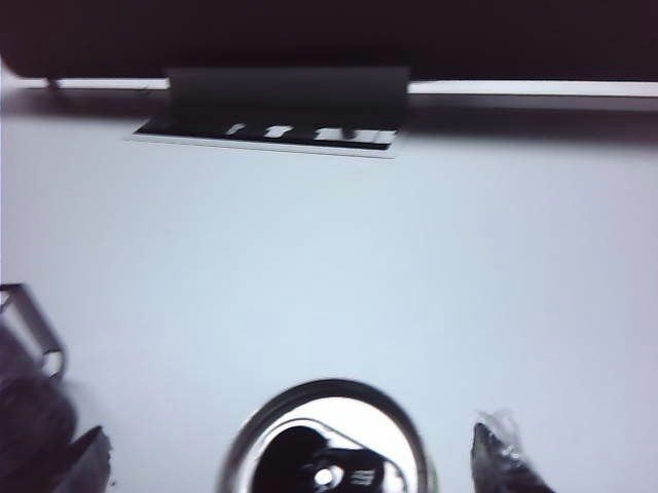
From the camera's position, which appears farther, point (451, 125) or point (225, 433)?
point (451, 125)

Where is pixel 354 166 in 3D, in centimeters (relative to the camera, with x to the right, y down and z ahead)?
(2.1, -8.4, 50.1)

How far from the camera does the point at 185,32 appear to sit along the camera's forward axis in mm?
649

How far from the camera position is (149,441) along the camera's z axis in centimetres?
29.4

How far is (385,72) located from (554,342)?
1.221 ft

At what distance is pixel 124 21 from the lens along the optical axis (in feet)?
2.217

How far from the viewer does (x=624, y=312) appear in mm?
310

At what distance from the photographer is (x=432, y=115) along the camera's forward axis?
560 mm

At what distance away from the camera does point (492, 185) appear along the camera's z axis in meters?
0.438

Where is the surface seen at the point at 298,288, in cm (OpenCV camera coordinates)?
(-2.9, 3.5, 37.5)

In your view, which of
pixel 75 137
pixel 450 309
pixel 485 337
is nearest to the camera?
pixel 485 337

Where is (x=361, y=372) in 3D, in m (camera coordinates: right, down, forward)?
(0.017, 0.084, 0.307)

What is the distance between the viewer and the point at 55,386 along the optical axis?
0.303m

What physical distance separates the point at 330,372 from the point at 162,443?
112mm

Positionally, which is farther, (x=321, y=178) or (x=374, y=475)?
(x=321, y=178)

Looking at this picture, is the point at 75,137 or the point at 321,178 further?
the point at 75,137

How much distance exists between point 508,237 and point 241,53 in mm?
449

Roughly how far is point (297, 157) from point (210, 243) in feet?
0.516

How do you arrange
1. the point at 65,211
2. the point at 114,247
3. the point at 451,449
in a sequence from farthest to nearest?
the point at 65,211
the point at 114,247
the point at 451,449

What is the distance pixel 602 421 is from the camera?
25.9 centimetres

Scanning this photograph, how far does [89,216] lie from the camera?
51.2 centimetres

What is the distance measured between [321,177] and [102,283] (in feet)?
0.768

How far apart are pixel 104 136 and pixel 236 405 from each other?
52.4cm
